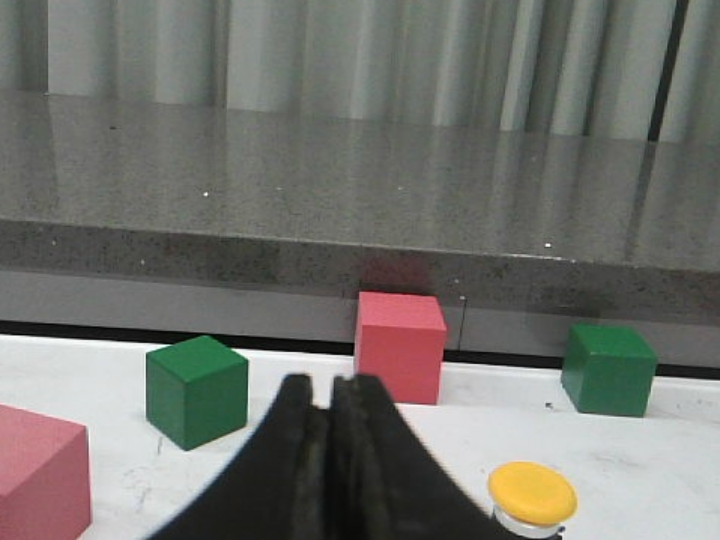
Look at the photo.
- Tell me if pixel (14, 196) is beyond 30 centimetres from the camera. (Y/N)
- Y.
